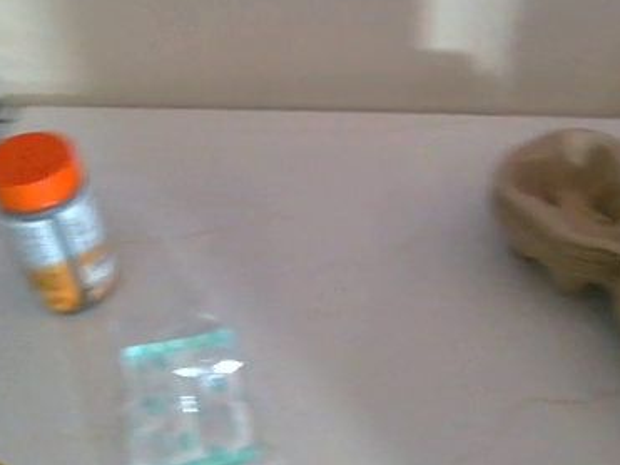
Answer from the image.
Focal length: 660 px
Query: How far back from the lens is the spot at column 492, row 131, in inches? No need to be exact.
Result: 23
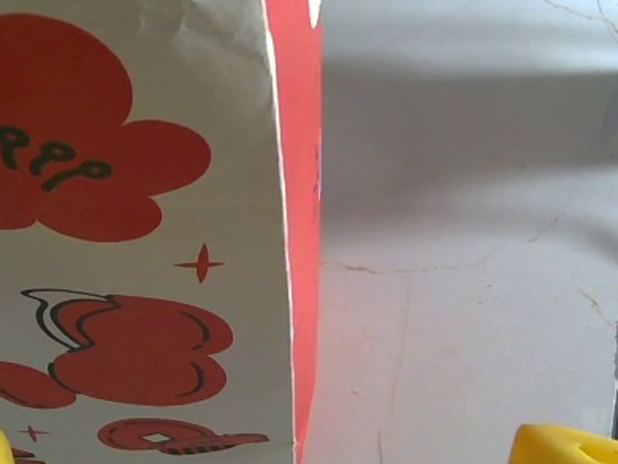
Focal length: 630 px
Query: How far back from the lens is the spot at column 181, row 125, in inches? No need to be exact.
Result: 3
